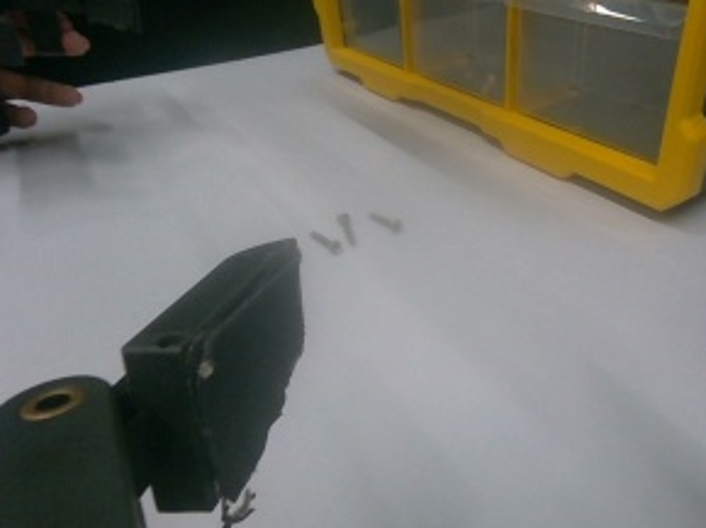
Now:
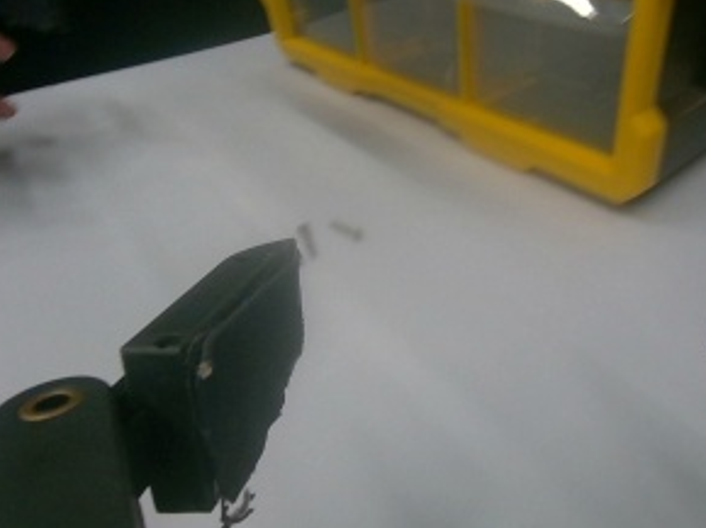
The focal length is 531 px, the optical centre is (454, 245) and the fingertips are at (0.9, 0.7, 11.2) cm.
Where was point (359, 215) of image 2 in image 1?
[397, 209]
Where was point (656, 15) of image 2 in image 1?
out of view
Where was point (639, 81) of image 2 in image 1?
[687, 86]
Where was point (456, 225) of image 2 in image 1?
[493, 223]
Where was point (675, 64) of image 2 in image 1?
out of view
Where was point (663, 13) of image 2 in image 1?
out of view
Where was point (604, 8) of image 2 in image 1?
[656, 14]
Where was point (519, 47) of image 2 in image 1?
[566, 55]
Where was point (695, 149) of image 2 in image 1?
out of view
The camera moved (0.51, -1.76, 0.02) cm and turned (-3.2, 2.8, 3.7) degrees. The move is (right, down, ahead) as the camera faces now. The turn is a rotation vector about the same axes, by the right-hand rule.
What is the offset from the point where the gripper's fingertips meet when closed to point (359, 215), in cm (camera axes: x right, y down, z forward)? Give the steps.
In image 1: (397, 209)
Lens distortion: small
Without the rotation = (397, 209) rotated by (3.2, -2.8, -3.7) degrees = (367, 183)
Parallax in y = 183 − 215 = -32 px
Pixels from centre = 183 − 245 = -62 px
Depth = (focal length × move down − pixels from centre × move ahead) / parallax = (531 × (-1.76) − (-62) × 0.02) / (-32) = (-934.56 − (-1.24)) / (-32) = -933.32 / (-32) = 29.2 cm
Right of the camera = (x − centre x) × depth / focal length = (359 − 454) × 29.2 / 531 = -5.2 cm
Down from the camera = (y − centre y) × depth / focal length = (215 − 245) × 29.2 / 531 = -1.6 cm
Offset = (right, down, depth) − fingertips = (-5.2, -1.6, 29.2) − (0.9, 0.7, 11.2) = (-6.1, -2.3, 18.0) cm
Is that point where the fingertips would close? no
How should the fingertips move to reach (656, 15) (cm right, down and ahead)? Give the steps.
In image 1: out of view, so can't triangulate
Depth by eye ≈ 22.2 cm
Right of the camera = (x − centre x) × depth / focal length = (656 − 454) × 22.2 / 531 = 8.4 cm
Down from the camera = (y − centre y) × depth / focal length = (15 − 245) × 22.2 / 531 = -9.6 cm
Offset = (right, down, depth) − fingertips = (8.4, -9.6, 22.2) − (0.9, 0.7, 11.2) = (7.5, -10.3, 11.0) cm
Is that point where the fingertips would close? no
